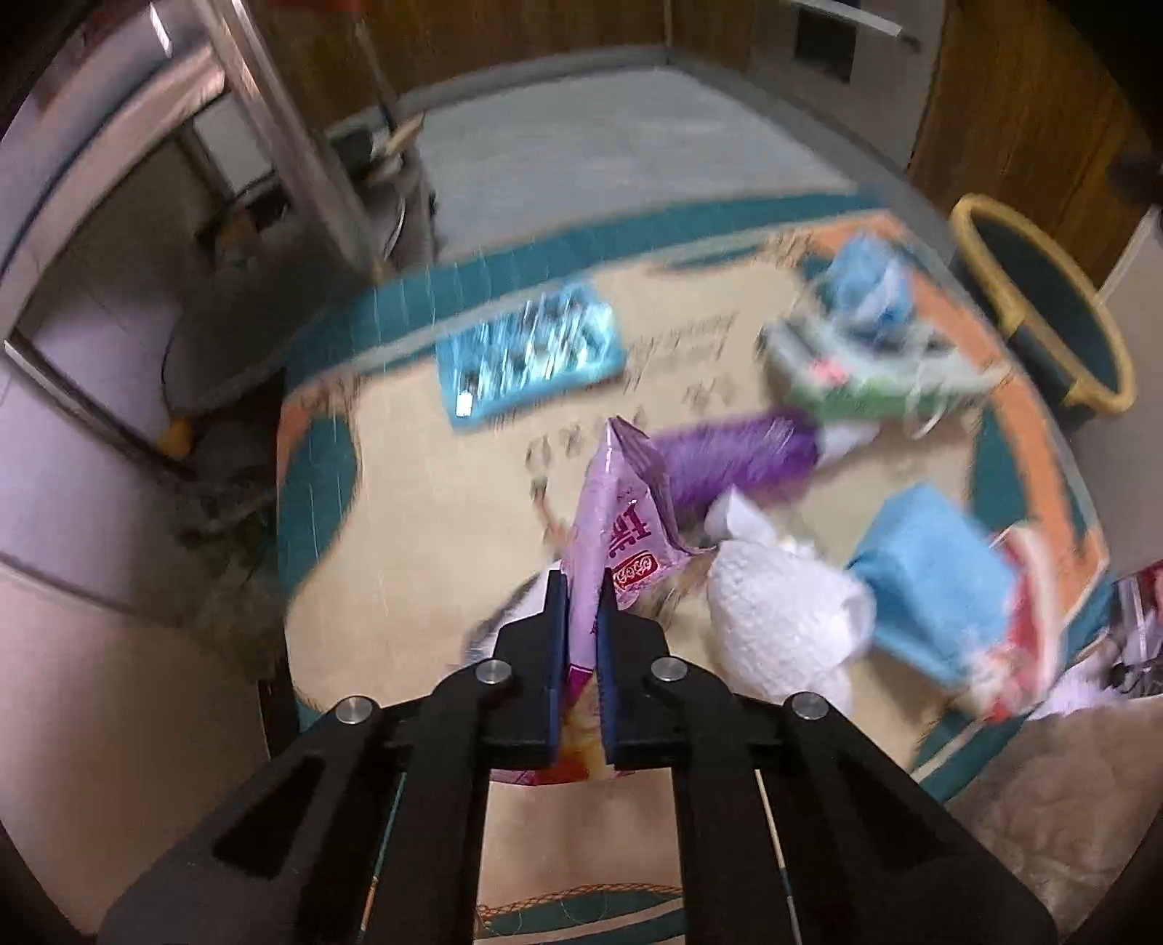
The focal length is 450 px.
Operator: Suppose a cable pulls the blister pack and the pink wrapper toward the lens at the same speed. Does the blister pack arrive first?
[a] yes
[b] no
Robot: b
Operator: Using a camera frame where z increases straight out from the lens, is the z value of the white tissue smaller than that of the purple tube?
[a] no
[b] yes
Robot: b
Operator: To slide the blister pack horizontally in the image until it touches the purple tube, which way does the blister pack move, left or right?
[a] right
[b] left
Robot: a
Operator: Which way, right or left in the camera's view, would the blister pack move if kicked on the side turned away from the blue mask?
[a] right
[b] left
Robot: a
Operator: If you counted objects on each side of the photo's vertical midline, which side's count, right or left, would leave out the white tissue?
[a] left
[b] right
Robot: a
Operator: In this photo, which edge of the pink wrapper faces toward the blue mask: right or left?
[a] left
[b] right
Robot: b
